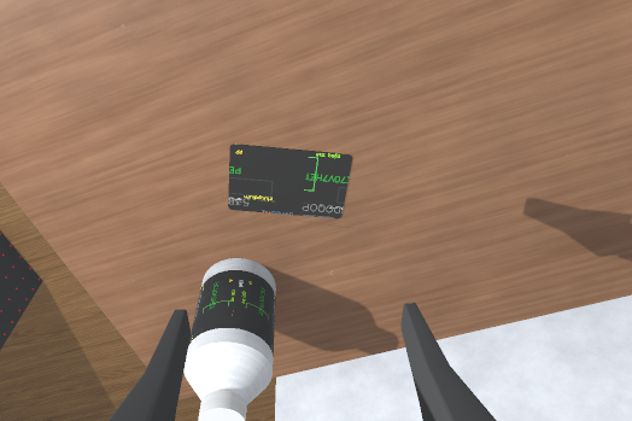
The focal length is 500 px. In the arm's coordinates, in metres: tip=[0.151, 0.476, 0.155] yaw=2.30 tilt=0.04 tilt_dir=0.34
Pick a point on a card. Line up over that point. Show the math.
Card: at (287, 181)
Where the gripper would land: (294, 101)
Offset right in the image ~ -0.007 m
Offset up in the image ~ -0.060 m
Image right, in the arm's axes = (cos(yaw), sin(yaw)) = (cos(2.30), sin(2.30)) = (-0.666, 0.746)
Image up, in the arm's axes = (-sin(yaw), cos(yaw)) = (-0.746, -0.666)
Move = offset right * image right + offset up * image up = -0.007 * (-0.666, 0.746) + (-0.060) * (-0.746, -0.666) = (0.049, 0.035) m
New position = tip + move = (0.151, 0.476) + (0.049, 0.035) = (0.200, 0.511) m
Length of the move = sqrt(0.049**2 + 0.035**2) = 0.060 m
Lined up before moving (within 0.02 m)? 0.060 >= 0.02, so no
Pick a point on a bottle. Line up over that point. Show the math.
Bottle: at (232, 343)
Where the gripper would land: (294, 101)
Offset right in the image ~ -0.044 m
Offset up in the image ~ -0.131 m
Image right, in the arm's axes = (cos(yaw), sin(yaw)) = (cos(2.30), sin(2.30)) = (-0.666, 0.746)
Image up, in the arm's axes = (-sin(yaw), cos(yaw)) = (-0.746, -0.666)
Move = offset right * image right + offset up * image up = -0.044 * (-0.666, 0.746) + (-0.131) * (-0.746, -0.666) = (0.127, 0.054) m
New position = tip + move = (0.151, 0.476) + (0.127, 0.054) = (0.278, 0.530) m
Length of the move = sqrt(0.127**2 + 0.054**2) = 0.138 m
Lined up before moving (within 0.02 m)? 0.138 >= 0.02, so no
